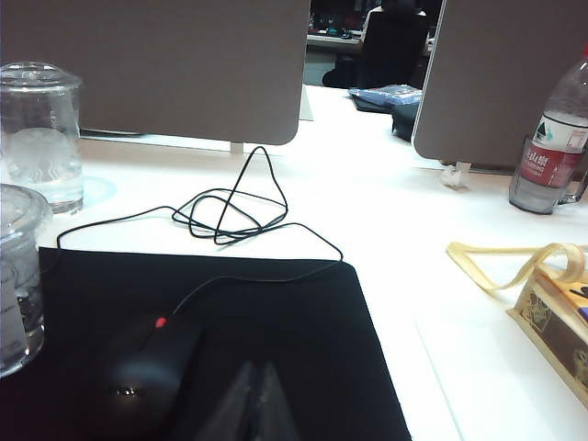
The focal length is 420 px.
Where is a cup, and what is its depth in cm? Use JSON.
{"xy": [25, 210], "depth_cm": 25.4}
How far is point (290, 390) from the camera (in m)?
0.29
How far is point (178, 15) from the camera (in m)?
0.60
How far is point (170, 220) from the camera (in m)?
0.49
